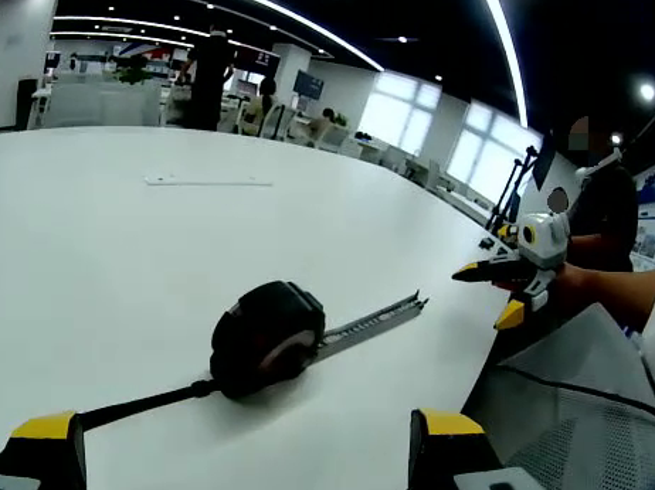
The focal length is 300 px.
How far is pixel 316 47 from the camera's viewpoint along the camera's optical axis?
5808mm

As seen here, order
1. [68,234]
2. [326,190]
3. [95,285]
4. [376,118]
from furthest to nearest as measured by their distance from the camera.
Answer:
[376,118] > [326,190] > [68,234] > [95,285]

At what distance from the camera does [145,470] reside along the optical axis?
0.121 metres

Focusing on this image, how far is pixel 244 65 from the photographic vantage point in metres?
5.413

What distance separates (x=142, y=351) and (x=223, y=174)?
48.7 cm

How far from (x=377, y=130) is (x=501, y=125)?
2822mm

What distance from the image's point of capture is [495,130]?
467.5 centimetres

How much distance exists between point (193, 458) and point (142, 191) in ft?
1.395

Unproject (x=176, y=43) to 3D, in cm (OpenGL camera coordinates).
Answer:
(-282.7, 435.9, -464.3)

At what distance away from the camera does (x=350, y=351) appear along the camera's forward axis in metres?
0.295

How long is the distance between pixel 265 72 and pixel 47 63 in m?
4.589

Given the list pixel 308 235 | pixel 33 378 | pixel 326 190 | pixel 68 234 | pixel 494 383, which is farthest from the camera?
pixel 326 190

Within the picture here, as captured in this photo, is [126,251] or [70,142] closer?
[126,251]

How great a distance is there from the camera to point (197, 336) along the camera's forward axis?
0.236 m

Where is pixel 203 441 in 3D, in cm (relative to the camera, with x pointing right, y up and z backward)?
(-7.8, -13.4, -15.9)

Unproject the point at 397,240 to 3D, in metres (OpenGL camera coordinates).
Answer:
(0.155, 0.012, -0.648)

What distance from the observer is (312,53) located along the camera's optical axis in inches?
245.98

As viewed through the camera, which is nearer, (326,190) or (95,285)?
(95,285)

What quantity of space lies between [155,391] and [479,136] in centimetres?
607.6

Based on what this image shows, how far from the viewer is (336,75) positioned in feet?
21.348

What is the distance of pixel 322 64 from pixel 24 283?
26.065ft

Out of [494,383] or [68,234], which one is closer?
[68,234]

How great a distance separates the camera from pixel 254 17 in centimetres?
460.0
